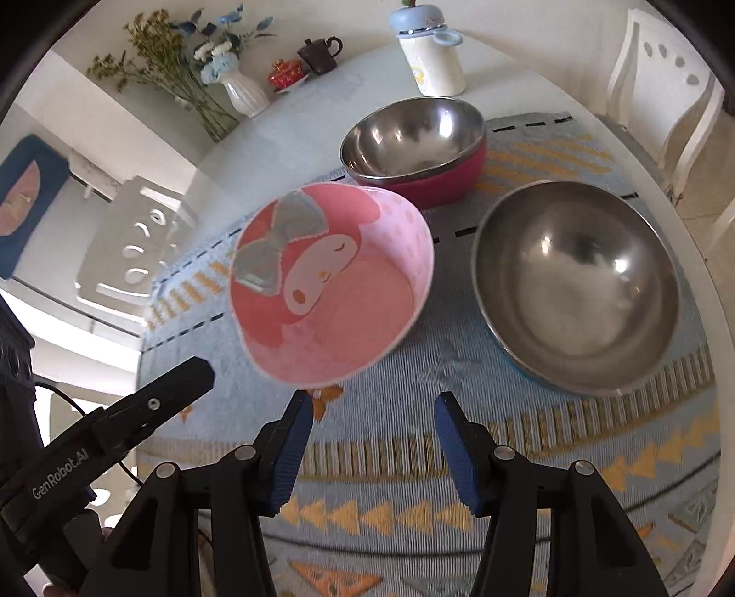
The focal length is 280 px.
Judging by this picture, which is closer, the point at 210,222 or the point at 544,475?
the point at 544,475

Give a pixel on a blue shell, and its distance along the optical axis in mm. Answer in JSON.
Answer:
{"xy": [573, 285], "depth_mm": 145}

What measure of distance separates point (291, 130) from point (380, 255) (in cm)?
38.3

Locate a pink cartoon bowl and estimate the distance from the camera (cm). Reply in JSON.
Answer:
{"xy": [331, 285], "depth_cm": 23.5}

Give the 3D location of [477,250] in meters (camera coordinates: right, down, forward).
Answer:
(0.053, -0.037, 0.130)

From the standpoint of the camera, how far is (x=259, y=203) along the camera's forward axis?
1.135 ft

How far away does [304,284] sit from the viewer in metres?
0.23

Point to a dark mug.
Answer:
(319, 53)

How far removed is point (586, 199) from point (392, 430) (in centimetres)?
19.1

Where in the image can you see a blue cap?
(420,18)

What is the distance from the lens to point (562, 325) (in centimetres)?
15.6

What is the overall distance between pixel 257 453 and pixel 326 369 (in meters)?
0.09

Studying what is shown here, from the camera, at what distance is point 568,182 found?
0.383ft

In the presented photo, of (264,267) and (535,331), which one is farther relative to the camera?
(264,267)

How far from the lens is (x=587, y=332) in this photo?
14.6cm

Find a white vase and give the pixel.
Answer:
(243, 92)

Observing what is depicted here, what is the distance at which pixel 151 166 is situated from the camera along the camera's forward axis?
1.674ft

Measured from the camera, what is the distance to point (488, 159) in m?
0.22

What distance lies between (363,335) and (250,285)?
0.09 metres

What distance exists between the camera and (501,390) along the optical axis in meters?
0.16

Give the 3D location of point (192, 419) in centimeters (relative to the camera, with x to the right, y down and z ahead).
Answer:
(-20.5, 10.8, 26.8)

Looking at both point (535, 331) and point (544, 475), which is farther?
point (535, 331)

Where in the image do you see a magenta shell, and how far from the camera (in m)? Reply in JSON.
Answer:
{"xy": [413, 137], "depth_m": 0.210}
